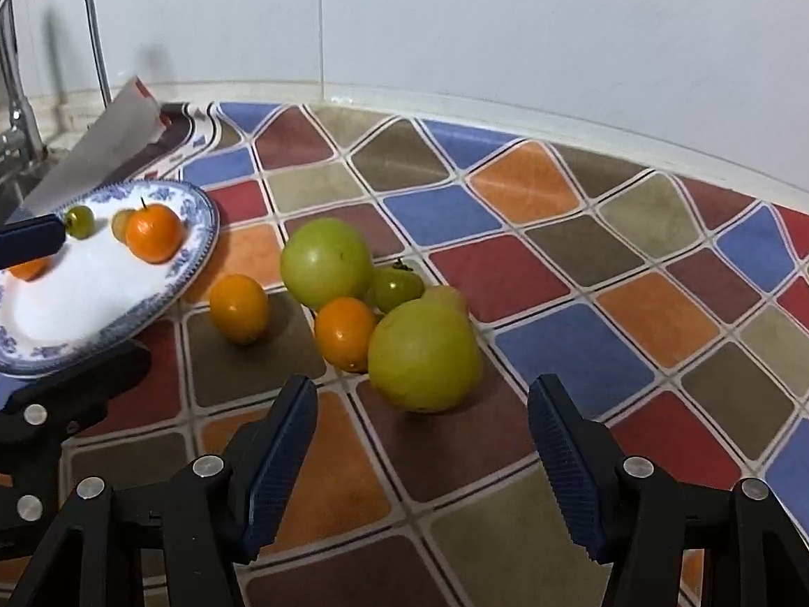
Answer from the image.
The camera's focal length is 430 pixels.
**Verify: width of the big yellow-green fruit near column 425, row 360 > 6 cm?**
No.

